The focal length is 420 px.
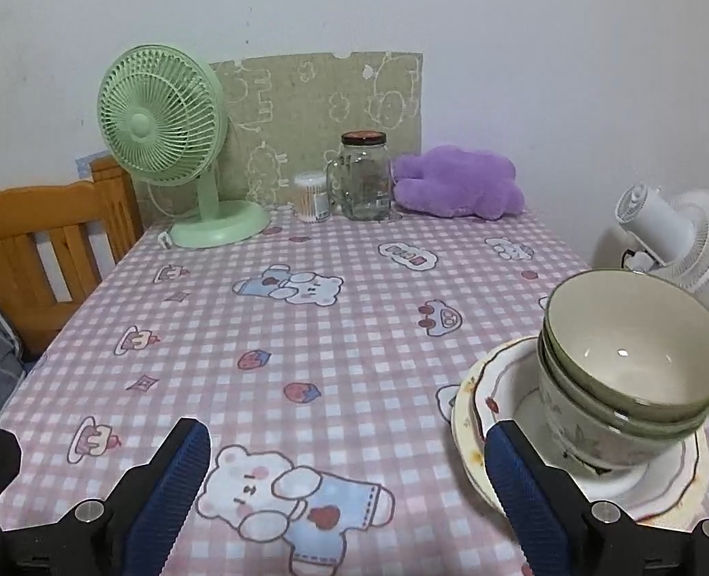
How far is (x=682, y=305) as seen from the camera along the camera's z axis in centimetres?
22.0

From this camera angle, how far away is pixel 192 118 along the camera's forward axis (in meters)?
0.49

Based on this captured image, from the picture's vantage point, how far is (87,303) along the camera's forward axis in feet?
1.61

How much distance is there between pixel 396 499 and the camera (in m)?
0.26

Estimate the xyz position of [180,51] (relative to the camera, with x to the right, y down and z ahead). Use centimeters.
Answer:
(-22.1, -30.9, 44.6)

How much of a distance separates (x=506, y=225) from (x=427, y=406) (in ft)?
1.45

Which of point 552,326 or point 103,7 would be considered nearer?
point 552,326

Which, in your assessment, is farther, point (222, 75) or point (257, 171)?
point (257, 171)

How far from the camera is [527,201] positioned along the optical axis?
79.6 centimetres

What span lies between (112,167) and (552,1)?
2.907 ft

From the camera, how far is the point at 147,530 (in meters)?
0.07

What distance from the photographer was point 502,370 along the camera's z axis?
11.51 inches

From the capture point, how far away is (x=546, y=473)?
0.266 ft

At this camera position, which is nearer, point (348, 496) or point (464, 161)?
point (348, 496)

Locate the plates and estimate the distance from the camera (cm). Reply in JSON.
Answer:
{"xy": [683, 471], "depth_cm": 19.3}

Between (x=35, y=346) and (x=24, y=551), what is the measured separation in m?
1.15

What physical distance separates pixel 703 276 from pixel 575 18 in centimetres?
53.2

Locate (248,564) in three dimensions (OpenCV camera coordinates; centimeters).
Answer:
(-6.6, 17.0, 21.3)
